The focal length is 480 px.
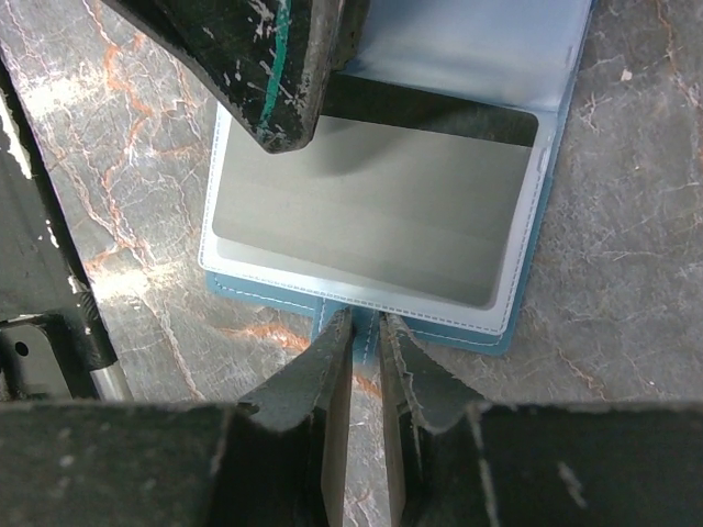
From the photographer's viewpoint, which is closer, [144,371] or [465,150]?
[465,150]

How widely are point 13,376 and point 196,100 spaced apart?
139 mm

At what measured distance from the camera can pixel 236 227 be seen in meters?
0.146

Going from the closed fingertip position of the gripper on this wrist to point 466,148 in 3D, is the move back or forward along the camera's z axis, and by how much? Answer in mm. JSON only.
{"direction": "back", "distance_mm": 22}

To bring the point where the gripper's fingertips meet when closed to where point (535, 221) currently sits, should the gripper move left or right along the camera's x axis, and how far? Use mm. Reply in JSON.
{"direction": "right", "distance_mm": 49}

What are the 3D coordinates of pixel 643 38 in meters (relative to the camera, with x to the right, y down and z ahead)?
(0.077, -0.059, 0.121)

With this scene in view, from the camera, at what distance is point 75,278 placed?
0.612 ft

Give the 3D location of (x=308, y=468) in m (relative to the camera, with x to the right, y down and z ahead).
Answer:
(-0.005, 0.025, 0.058)

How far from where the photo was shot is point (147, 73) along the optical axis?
158 millimetres

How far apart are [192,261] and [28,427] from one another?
14.3cm

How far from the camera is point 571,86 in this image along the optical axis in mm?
124

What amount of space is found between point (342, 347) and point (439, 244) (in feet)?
0.141

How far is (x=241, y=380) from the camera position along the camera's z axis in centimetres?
18.0

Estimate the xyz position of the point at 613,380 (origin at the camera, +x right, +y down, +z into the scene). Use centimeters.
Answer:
(8.3, 3.7, 14.5)

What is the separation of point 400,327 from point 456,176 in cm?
4.4

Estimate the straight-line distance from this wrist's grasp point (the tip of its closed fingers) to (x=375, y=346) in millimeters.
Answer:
16

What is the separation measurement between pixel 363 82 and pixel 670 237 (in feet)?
0.321

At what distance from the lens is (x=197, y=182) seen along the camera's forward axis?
0.537ft

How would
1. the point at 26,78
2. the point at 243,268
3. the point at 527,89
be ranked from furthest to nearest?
1. the point at 26,78
2. the point at 243,268
3. the point at 527,89

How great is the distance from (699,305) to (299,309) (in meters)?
0.122

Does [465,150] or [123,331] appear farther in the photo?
[123,331]

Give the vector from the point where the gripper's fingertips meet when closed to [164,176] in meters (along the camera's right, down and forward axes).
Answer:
(-0.069, -0.047, 0.016)

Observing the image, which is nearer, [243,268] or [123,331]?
[243,268]

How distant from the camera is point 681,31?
0.389 ft

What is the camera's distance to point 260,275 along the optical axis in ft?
0.481

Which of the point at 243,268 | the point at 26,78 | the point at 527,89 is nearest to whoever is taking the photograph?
the point at 527,89

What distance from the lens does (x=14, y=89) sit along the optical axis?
17.2 cm
